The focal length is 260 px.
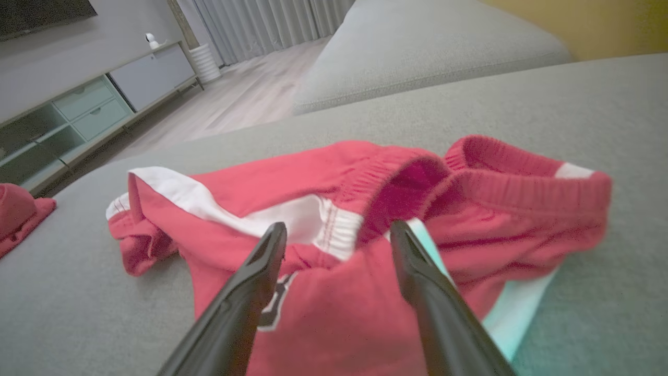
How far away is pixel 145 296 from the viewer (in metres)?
0.180

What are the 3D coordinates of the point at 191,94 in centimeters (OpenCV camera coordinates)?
(-154.2, -123.2, 274.5)

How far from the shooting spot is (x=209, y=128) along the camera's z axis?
1.704m

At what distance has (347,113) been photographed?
31.7 cm

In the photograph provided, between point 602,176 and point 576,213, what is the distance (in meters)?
0.018

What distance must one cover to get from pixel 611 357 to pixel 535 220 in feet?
0.195

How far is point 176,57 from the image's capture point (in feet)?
7.901

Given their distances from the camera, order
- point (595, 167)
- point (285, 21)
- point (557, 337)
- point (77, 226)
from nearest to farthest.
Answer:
point (557, 337) < point (595, 167) < point (77, 226) < point (285, 21)

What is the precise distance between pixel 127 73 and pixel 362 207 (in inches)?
104.26

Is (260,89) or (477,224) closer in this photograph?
(477,224)

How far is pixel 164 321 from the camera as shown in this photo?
16.1 cm

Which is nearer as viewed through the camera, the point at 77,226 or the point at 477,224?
the point at 477,224

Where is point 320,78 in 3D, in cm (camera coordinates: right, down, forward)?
(-3.0, -28.9, 56.8)

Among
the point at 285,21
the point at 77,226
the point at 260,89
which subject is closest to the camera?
the point at 77,226

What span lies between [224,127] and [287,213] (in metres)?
1.705

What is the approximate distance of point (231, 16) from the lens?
10.400 ft

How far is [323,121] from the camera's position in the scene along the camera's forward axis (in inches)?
12.35

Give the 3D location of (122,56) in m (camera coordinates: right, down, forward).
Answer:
(-1.895, -1.367, 2.211)

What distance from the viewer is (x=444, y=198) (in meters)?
0.135

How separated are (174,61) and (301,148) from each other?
2.903 metres

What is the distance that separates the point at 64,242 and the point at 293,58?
2917 mm

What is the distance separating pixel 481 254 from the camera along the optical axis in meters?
0.116
